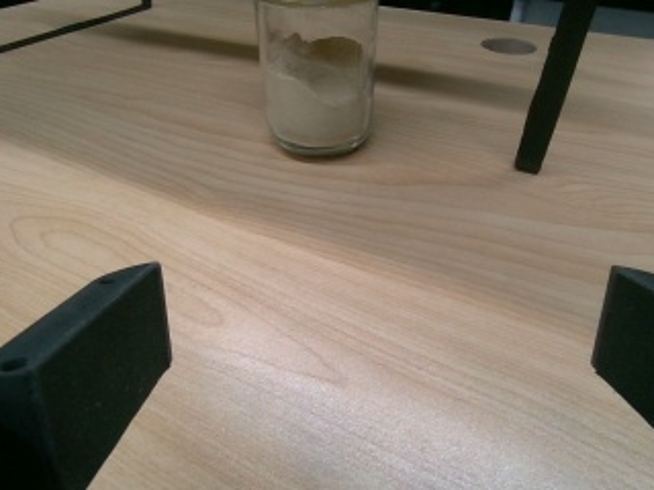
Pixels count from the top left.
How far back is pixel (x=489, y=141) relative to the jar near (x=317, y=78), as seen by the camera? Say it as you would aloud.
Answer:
Five centimetres
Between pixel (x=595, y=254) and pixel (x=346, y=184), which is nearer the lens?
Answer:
Pixel (x=595, y=254)
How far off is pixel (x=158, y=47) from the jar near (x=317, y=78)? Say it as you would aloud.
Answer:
Twenty-five centimetres
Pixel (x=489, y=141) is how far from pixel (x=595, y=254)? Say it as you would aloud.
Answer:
Ten centimetres
